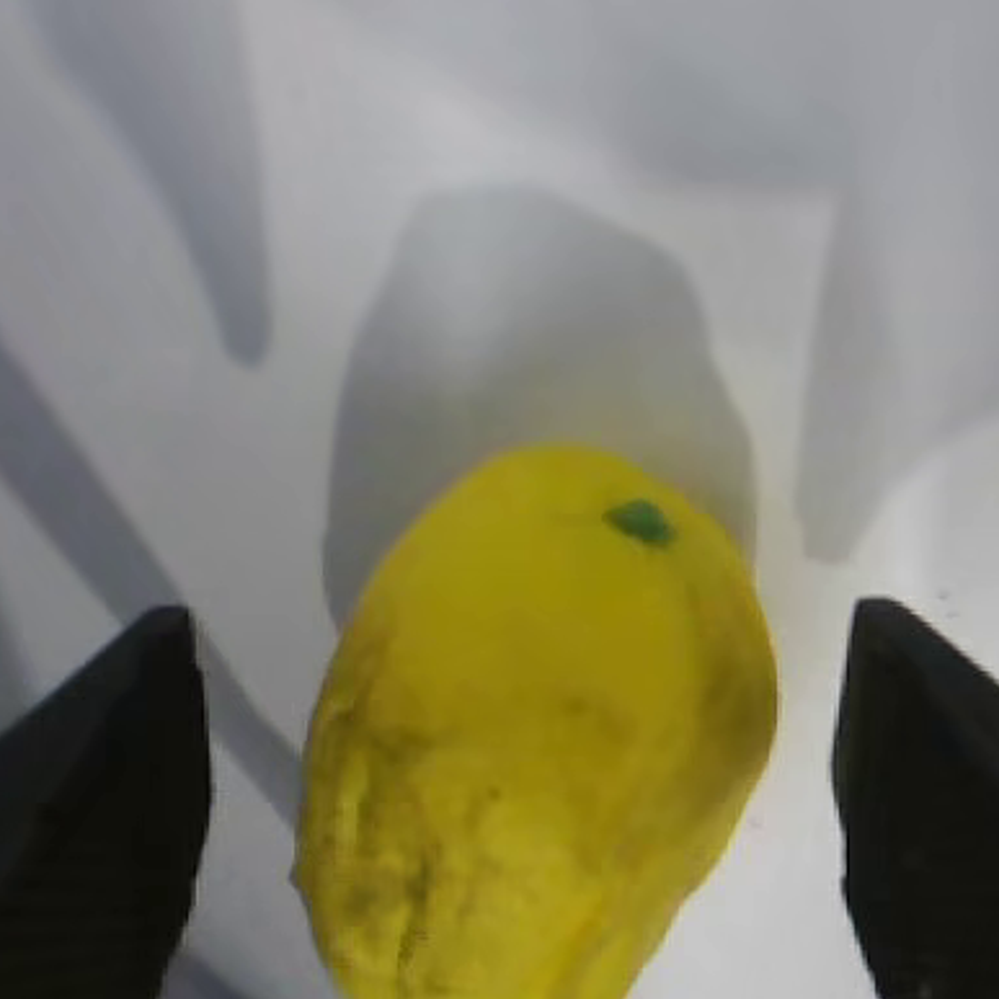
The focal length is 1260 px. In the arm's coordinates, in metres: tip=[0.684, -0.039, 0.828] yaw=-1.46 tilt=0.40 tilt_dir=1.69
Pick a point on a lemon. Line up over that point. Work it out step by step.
Lemon: at (535, 760)
Going straight down, the gripper lands at: (512, 690)
Gap right in the picture ≈ 0.004 m
Gap up in the picture ≈ -0.004 m
Picture right, in the arm's axes = (cos(yaw), sin(yaw)) = (cos(-1.46), sin(-1.46)) = (0.111, -0.994)
Picture up, in the arm's axes = (-sin(yaw), cos(yaw)) = (0.994, 0.111)
Move = gap right × picture right + gap up × picture up = 0.004 × (0.111, -0.994) + (-0.004) × (0.994, 0.111) = (-0.004, -0.004) m
Target = tip + move = (0.684, -0.039) + (-0.004, -0.004) = (0.680, -0.043) m
Distance to move = √((-0.004)² + (-0.004)²) = 0.006 m
Already lined up (within 0.02 m)? 0.006 < 0.02, so yes
